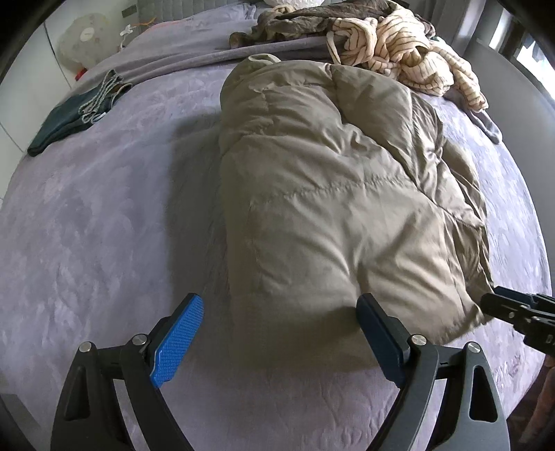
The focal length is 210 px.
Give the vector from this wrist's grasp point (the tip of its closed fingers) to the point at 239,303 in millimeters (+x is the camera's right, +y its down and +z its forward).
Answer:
(-26, 11, 11)

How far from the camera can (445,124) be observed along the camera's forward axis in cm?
32.9

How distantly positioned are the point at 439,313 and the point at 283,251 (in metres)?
0.120

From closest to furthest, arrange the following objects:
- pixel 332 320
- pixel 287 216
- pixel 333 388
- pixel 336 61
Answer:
pixel 332 320, pixel 287 216, pixel 333 388, pixel 336 61

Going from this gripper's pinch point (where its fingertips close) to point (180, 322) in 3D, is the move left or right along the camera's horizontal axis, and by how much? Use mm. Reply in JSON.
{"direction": "left", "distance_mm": 43}

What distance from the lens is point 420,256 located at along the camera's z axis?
12.3 cm

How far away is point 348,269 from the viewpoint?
12.3 cm

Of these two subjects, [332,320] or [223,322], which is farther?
[223,322]

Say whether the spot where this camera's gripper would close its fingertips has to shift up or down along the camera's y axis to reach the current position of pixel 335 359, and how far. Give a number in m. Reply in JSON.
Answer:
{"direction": "down", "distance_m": 0.043}

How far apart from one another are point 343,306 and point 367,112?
16.1 cm

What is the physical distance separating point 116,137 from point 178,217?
24.8 cm

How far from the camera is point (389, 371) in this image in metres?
0.064

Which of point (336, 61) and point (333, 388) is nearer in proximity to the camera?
point (333, 388)

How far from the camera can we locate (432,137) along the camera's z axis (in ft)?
0.512

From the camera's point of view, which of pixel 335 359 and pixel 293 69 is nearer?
pixel 335 359

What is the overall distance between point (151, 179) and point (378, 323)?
0.288 m

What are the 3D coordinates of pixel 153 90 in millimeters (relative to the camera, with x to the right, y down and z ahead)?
(-285, -340, 351)

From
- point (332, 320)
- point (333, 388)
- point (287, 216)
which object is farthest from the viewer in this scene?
point (333, 388)

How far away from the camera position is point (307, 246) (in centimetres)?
12.9

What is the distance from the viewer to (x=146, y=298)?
7.40 inches

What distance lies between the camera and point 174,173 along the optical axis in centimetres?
24.8

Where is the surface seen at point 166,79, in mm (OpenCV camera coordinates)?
(-269, -383, 369)

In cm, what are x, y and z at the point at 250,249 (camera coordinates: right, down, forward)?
(-1.8, 0.8, 14.3)

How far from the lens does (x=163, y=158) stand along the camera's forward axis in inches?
10.12

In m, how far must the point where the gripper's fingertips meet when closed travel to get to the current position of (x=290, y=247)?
0.030

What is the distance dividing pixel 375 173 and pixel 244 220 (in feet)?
0.331

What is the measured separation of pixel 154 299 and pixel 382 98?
0.968 feet
